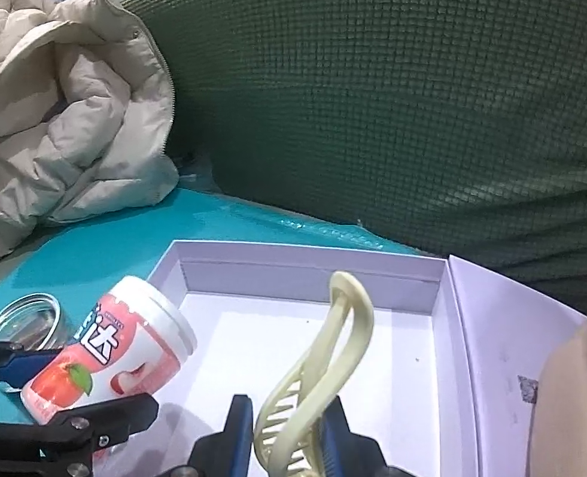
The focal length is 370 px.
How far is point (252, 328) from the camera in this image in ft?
0.937

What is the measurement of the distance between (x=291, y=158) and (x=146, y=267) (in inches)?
7.99

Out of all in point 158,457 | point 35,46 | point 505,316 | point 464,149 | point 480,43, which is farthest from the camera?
point 35,46

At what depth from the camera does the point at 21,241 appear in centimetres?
46.3

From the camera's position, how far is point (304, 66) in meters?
0.357

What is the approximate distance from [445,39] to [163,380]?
331 mm

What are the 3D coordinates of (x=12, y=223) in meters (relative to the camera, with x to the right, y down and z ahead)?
(-0.397, -0.043, 0.417)

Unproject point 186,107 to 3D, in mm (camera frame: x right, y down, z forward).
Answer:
(-143, -186, 474)

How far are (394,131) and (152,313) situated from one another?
0.937 ft

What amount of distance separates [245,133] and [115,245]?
0.209 m

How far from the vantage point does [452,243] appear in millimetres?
364

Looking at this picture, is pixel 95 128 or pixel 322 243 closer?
pixel 322 243

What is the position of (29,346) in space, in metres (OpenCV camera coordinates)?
(-0.197, 0.071, 0.214)

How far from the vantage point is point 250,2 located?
1.128ft

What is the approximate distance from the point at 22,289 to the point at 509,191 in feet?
1.762

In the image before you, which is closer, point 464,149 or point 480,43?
point 480,43

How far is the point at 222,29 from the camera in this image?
0.381 metres

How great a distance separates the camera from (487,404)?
15.8cm

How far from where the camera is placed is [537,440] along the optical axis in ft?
0.428

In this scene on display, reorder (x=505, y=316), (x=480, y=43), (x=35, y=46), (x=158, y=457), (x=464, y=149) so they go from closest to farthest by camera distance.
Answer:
(x=158, y=457) → (x=505, y=316) → (x=480, y=43) → (x=464, y=149) → (x=35, y=46)

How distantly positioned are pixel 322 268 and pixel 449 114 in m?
0.185

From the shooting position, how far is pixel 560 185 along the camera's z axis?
261 mm
